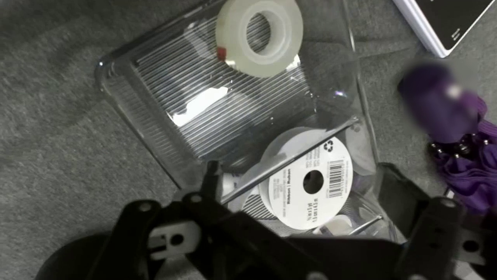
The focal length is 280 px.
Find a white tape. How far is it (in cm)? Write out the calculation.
Pixel: (261, 64)
Edges: (216, 38), (302, 38)
Size in the image = 302 - 216 = 86 px
Real size ≈ 6.0 cm
Distance from the camera = focal length * real size / size in the image = 280 * 6.0 / 86 = 19.5 cm
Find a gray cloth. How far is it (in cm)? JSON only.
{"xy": [78, 166], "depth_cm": 19.9}
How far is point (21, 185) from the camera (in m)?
0.191
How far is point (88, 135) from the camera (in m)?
0.191
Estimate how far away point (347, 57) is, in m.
0.231
